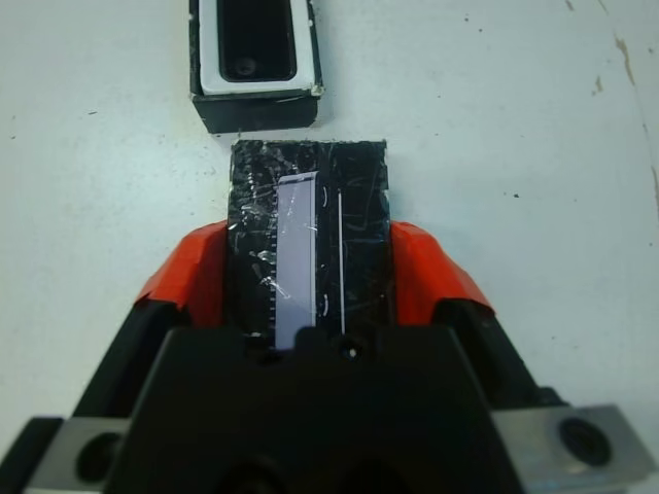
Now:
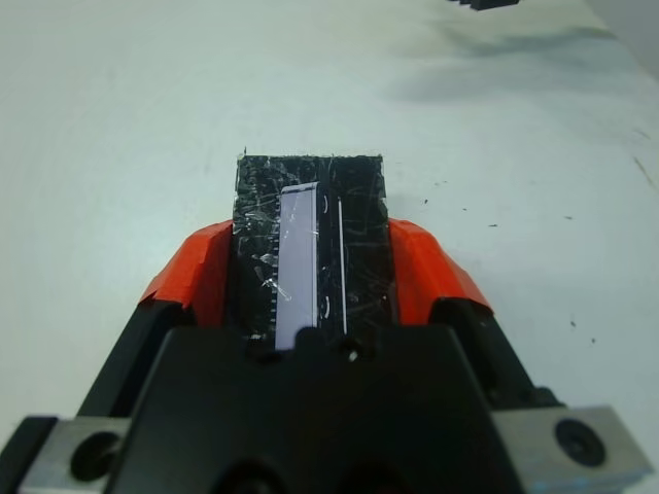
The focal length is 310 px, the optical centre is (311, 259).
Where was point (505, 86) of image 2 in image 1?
out of view
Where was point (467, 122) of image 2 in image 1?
out of view
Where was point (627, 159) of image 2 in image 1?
out of view
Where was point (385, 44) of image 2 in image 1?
out of view
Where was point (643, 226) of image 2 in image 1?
out of view
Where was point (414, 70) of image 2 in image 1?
out of view
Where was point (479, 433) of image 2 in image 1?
on the gripper
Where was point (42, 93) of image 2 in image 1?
out of view
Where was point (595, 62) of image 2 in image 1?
out of view
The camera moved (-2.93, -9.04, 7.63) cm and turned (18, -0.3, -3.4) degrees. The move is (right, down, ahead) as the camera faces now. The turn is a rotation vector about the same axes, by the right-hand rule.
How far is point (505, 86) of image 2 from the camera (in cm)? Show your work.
Same point in image 1: out of view, so can't triangulate
Depth ≈ 17.0 cm
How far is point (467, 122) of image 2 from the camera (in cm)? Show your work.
Same point in image 1: out of view, so can't triangulate
Depth ≈ 15.5 cm
